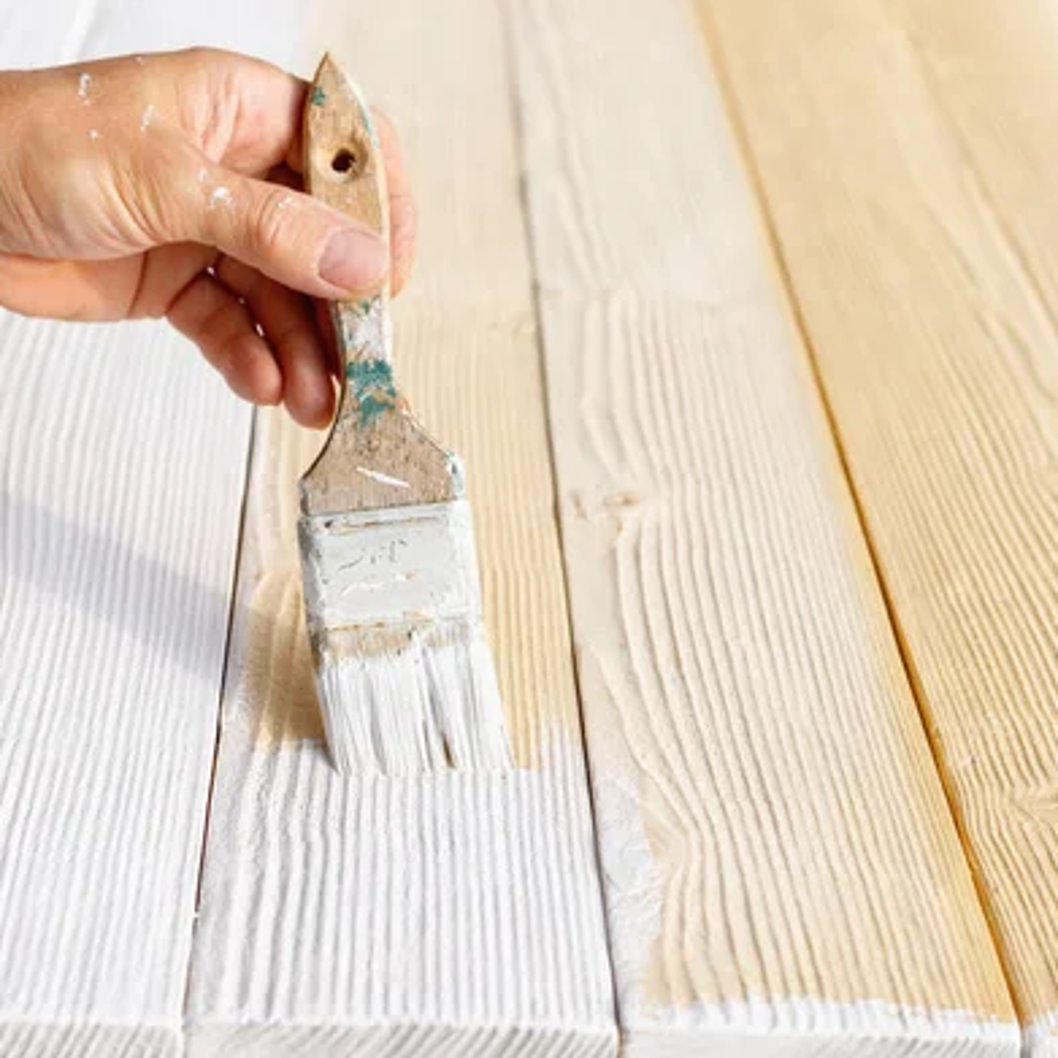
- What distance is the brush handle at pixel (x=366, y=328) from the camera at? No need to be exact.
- 76 centimeters
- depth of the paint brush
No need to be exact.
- 73 centimeters
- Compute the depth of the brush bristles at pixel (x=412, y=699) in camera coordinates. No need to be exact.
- 74 centimeters
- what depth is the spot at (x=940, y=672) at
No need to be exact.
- 79 centimeters
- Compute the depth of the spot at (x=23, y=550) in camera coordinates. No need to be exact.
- 83 centimeters
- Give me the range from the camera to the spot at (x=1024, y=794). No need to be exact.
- 75 centimeters
